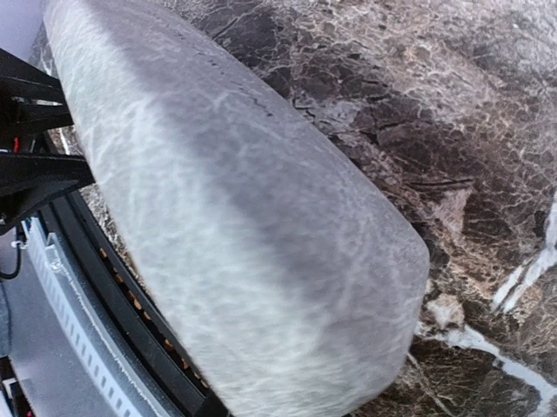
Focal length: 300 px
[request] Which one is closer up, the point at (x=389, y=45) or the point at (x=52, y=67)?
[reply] the point at (x=389, y=45)
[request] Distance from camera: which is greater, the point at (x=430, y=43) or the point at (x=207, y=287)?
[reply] the point at (x=430, y=43)
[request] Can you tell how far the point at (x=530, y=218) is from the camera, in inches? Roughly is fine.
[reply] 3 in
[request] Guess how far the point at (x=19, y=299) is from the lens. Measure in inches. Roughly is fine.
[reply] 11 in
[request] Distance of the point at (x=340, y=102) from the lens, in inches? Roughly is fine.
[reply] 4 in
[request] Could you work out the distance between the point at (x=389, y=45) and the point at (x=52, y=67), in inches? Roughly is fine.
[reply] 14 in
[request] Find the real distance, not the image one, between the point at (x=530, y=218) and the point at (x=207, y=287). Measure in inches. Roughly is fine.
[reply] 4 in
